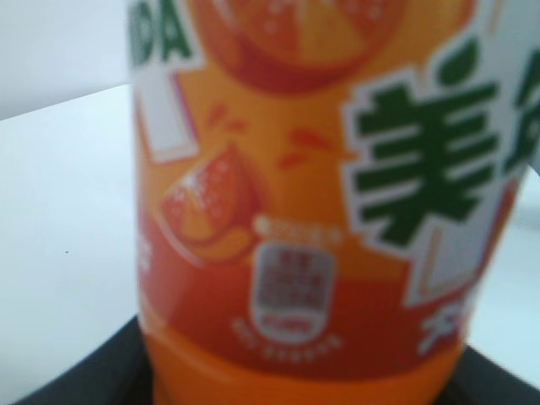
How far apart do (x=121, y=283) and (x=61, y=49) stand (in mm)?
394

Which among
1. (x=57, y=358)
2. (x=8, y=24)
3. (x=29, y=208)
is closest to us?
(x=57, y=358)

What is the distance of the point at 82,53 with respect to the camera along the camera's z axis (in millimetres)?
549

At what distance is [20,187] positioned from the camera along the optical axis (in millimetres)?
330

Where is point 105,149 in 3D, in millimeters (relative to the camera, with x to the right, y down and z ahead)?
(-164, -40, 408)

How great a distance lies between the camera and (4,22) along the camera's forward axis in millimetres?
483

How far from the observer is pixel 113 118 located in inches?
18.60

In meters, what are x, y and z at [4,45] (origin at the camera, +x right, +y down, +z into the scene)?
(-0.313, -0.170, 0.488)

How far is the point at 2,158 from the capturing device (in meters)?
0.36

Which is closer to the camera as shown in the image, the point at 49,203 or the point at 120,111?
the point at 49,203

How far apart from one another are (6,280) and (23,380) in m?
0.07

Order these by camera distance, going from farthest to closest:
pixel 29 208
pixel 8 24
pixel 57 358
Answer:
pixel 8 24, pixel 29 208, pixel 57 358

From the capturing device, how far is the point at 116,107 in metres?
0.50

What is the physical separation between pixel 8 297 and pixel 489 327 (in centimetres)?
27.5

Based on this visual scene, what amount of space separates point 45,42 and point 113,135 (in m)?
0.18

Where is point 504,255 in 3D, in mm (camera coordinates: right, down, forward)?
(163, 45, 293)

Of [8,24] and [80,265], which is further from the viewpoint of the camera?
[8,24]

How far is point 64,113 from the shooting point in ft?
1.50

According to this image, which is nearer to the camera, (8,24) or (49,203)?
(49,203)

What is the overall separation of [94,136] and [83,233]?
0.16 metres

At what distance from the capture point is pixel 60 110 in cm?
46.3

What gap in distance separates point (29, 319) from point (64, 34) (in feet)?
1.38

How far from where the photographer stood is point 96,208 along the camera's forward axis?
326 millimetres
